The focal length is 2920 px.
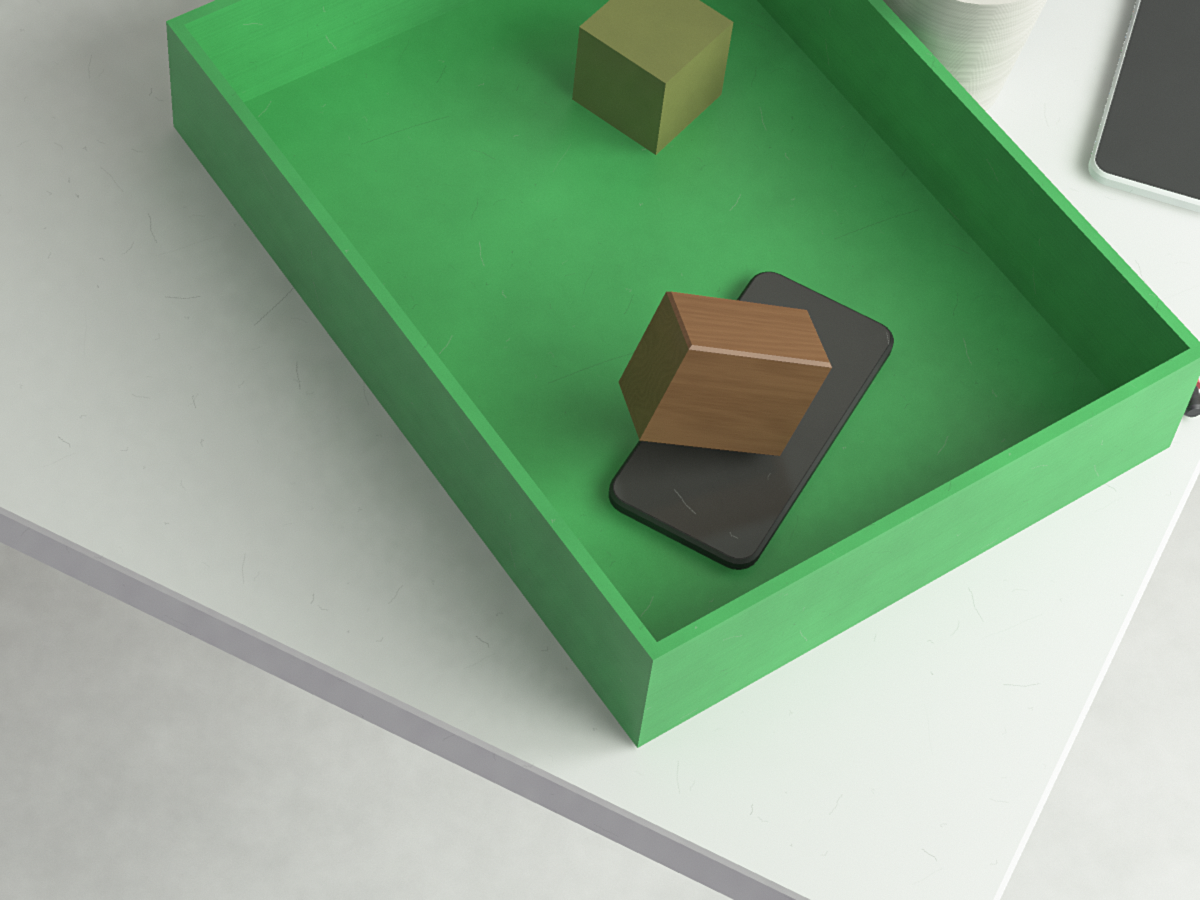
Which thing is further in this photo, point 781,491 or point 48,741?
point 48,741

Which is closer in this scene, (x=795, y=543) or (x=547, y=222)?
(x=795, y=543)

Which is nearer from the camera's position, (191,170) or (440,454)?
(440,454)

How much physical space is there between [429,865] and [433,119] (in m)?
0.69

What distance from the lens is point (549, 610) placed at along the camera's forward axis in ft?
4.14

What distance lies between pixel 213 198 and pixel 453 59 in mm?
145

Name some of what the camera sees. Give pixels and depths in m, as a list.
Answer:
- cube (651,66): 1.388 m

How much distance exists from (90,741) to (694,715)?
831 mm

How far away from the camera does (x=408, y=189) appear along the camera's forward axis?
1403mm

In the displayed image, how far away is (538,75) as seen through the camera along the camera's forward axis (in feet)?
4.75

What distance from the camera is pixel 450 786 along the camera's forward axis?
198.7 cm

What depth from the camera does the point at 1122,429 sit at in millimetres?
1301

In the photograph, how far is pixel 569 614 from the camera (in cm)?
124.4

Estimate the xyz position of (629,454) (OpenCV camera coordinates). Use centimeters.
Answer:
(1.3, 0.2, 131.8)

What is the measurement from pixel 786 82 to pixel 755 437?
23.9 cm

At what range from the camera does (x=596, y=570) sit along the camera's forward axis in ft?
3.96

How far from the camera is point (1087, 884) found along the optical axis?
198.2 centimetres

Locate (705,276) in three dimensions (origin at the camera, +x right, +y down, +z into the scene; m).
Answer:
(0.050, -0.082, 1.387)
